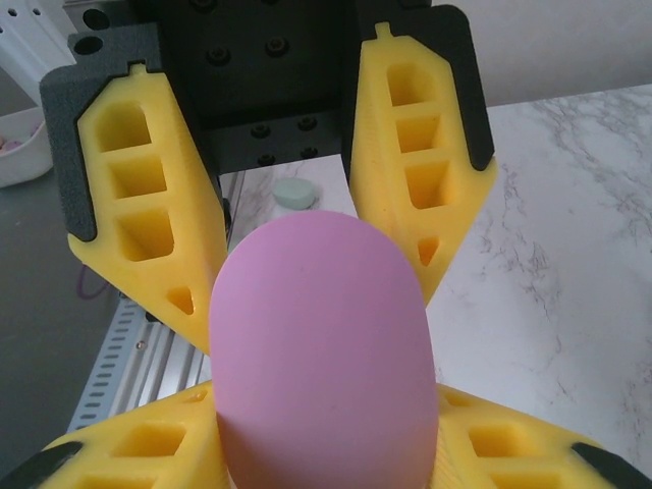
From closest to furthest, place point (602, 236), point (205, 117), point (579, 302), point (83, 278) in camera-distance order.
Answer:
1. point (205, 117)
2. point (579, 302)
3. point (602, 236)
4. point (83, 278)

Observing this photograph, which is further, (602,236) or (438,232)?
(602,236)

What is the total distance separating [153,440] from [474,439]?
0.06 metres

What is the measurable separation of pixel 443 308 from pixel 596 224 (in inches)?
8.09

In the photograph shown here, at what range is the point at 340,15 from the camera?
0.342 ft

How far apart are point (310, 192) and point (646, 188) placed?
1.328 ft

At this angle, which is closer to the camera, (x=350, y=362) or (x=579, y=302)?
(x=350, y=362)

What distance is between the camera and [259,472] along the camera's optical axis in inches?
2.76

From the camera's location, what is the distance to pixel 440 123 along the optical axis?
9.0cm

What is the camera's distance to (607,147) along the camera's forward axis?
1.725 ft

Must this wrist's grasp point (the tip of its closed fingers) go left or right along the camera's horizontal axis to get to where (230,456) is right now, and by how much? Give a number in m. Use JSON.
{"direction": "left", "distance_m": 0.017}

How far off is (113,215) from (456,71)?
0.08 m

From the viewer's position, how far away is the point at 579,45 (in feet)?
2.02

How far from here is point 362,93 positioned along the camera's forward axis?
0.09 metres

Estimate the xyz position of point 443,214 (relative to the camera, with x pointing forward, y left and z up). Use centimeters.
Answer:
(8.6, -2.5, 0.7)

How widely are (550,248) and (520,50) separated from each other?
36.3 centimetres

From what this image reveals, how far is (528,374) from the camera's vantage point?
0.36 meters

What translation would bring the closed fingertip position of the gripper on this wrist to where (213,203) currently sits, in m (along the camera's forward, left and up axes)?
(0.013, 0.030, 0.047)

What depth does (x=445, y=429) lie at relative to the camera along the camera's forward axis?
0.07 m

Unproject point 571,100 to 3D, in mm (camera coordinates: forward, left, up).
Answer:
(603, -370, 223)

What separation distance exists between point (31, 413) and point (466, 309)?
472 mm

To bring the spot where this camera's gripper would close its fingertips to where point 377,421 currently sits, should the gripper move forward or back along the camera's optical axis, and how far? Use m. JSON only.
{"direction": "back", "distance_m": 0.024}

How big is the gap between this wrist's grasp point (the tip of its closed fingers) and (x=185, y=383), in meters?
0.37

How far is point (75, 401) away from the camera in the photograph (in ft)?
1.39

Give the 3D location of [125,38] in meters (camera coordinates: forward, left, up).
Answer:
(0.090, 0.045, 0.047)

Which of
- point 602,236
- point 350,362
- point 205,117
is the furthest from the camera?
point 602,236

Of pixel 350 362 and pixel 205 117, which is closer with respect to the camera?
pixel 350 362
